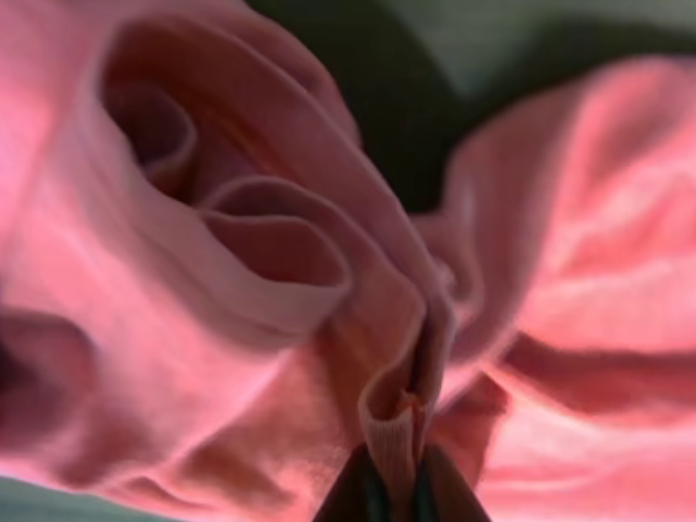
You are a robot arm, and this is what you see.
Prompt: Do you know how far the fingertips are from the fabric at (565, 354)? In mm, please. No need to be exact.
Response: 111 millimeters.

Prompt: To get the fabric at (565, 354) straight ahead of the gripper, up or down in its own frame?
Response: Down.

